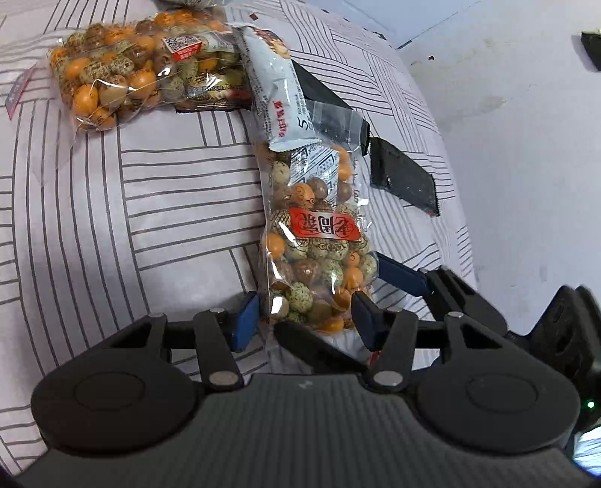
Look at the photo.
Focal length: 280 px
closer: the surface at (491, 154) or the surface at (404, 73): the surface at (404, 73)
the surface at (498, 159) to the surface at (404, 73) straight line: 119.3 cm
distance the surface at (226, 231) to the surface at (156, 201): 4.5 cm
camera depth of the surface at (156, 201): 14.0 cm
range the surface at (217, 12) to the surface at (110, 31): 8.8 cm
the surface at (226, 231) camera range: 16.2 cm
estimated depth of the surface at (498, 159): 124.6 cm
